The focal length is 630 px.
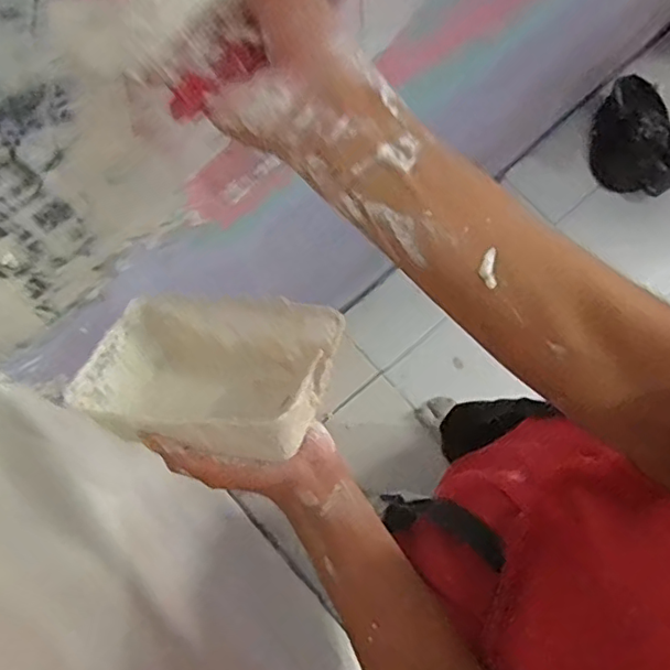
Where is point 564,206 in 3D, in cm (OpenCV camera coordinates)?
(57.0, -31.9, 156.2)

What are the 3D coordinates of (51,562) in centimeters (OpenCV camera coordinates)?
(-17.6, 14.1, 39.0)

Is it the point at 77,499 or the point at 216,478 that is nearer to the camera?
the point at 216,478

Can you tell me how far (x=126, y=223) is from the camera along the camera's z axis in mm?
525

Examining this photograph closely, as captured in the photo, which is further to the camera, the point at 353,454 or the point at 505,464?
the point at 353,454

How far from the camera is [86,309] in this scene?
1.921 feet

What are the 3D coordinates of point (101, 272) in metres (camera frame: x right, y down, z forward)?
(-0.204, -0.055, 0.551)

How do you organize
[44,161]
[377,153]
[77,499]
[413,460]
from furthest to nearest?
[413,460] > [77,499] > [44,161] > [377,153]

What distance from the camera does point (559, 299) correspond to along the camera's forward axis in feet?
0.987

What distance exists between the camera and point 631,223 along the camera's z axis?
156.5cm

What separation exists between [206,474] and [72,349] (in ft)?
0.811

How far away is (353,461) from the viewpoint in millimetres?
1454

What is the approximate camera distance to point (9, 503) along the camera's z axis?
403 mm

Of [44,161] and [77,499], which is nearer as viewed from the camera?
[44,161]

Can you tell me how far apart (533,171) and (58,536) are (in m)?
1.409

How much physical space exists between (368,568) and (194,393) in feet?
0.607

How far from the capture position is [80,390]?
17.75 inches

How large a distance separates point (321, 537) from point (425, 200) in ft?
0.819

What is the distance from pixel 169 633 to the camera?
1.528ft

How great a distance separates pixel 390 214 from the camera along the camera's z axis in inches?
10.74

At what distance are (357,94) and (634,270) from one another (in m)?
1.505

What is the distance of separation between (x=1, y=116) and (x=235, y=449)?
247mm

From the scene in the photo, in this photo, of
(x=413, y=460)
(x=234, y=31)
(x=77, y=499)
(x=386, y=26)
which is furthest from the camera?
(x=413, y=460)
